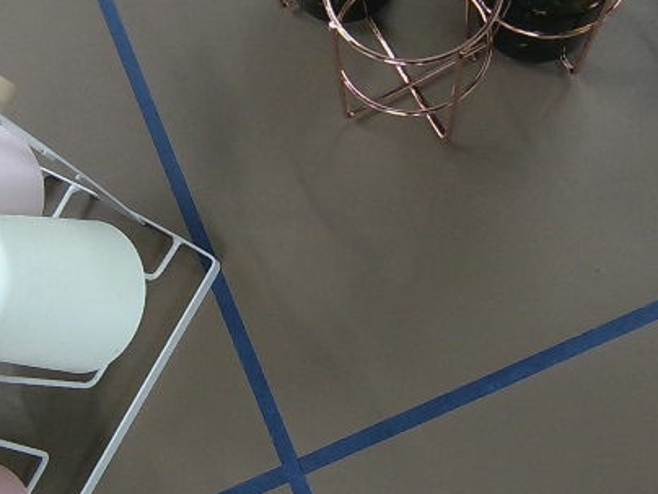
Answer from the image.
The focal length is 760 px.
What distance is the spot at (21, 243) from the camera at (inches)? Format: JSON Answer: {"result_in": 12}
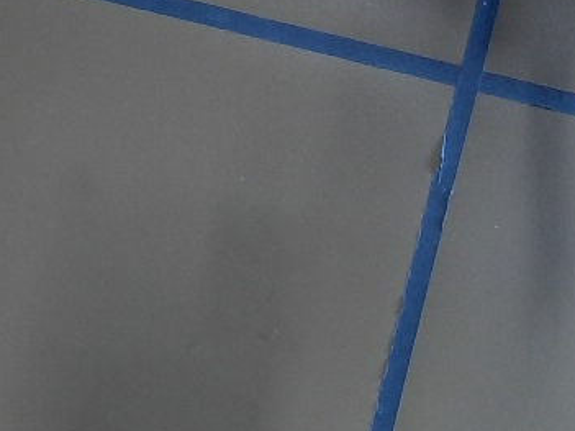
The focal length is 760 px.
What distance is the spot at (372, 276) from the camera at (inches)? Format: JSON Answer: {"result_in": 14}
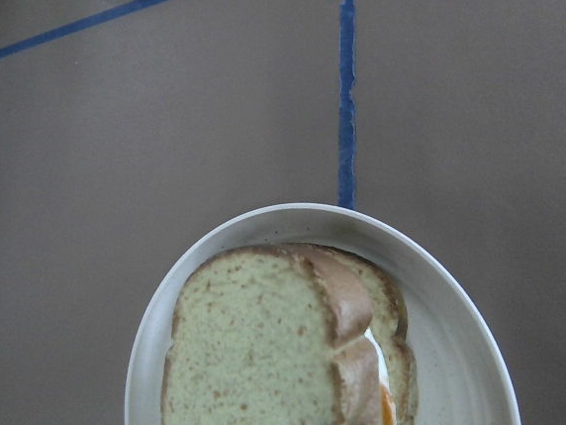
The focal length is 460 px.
What distance is the spot at (396, 404) from the camera at (inches)? Format: JSON Answer: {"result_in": 8}
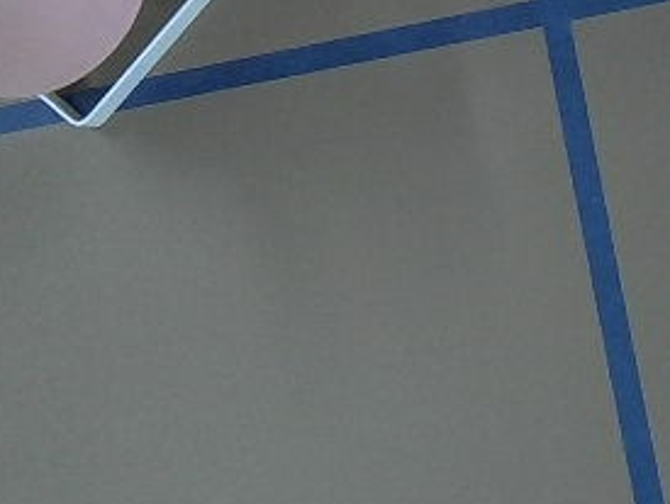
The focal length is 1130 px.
What distance is the spot at (162, 108) from the camera at (inches)? Format: JSON Answer: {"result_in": 17}
